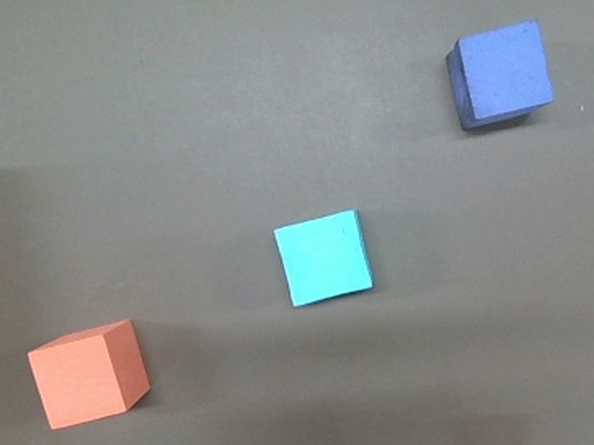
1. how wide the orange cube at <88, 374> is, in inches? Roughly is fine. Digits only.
3
